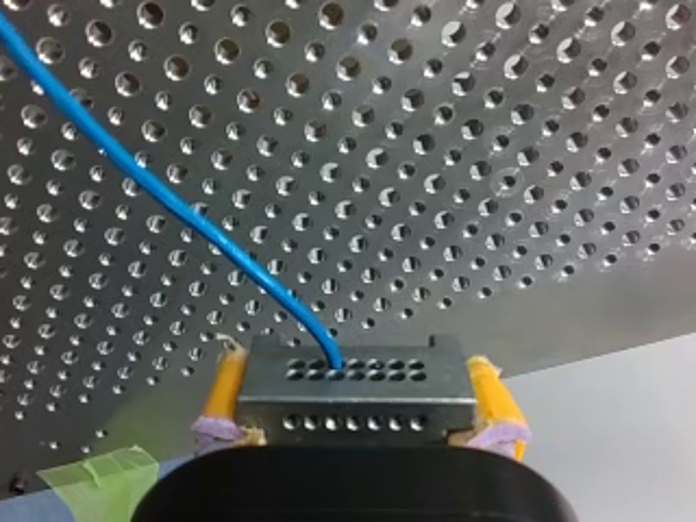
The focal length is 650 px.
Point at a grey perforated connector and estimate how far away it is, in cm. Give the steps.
Location: (351, 412)
Opposite edges: (238, 394), (472, 392)
Size in the image = sqrt((472 - 238)^2 + (394 - 392)^2) = 234 px
Physical size ≈ 4.1 cm
Distance from the camera = focal length * physical size / size in the image = 650 * 4.1 / 234 = 11.4 cm
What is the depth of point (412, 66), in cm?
24.8
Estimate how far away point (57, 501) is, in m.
0.48
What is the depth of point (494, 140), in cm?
27.2
